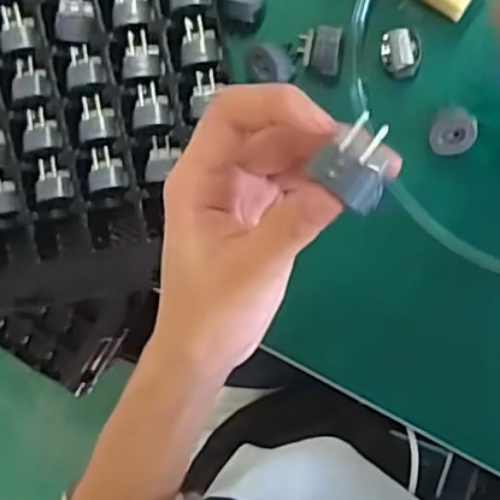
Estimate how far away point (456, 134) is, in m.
0.408
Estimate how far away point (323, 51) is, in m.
0.407
